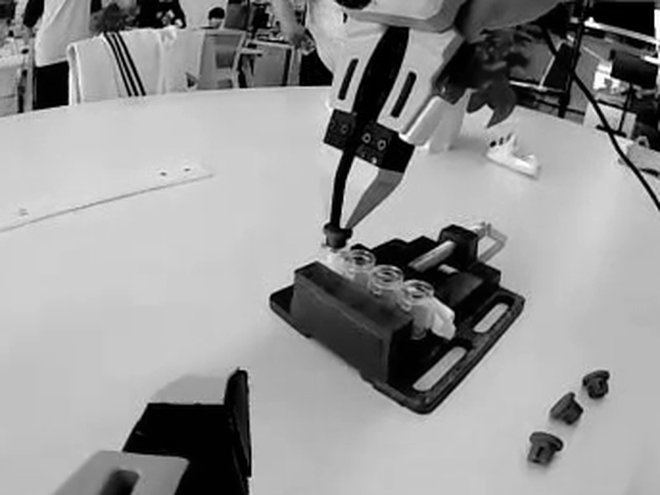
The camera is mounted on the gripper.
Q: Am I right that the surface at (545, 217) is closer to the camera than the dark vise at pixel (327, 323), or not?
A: Nope.
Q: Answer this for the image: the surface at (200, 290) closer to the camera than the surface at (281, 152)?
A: Yep.
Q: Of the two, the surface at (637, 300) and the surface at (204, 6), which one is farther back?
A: The surface at (204, 6).
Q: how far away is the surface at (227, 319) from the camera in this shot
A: 11 in.
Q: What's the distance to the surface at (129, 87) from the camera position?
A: 36 in.
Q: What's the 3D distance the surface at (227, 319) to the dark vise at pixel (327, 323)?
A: 3 in.
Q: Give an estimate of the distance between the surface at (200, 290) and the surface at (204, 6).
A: 227 in.
